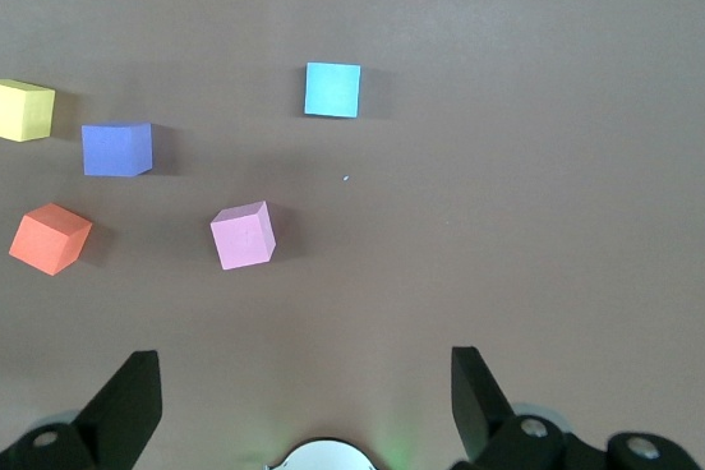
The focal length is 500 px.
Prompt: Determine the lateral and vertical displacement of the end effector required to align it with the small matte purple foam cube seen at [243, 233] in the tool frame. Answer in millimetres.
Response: 100 mm to the left and 57 mm down

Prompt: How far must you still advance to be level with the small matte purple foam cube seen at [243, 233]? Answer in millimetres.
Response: around 424 mm

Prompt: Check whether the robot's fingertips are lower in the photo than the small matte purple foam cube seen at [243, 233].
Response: yes

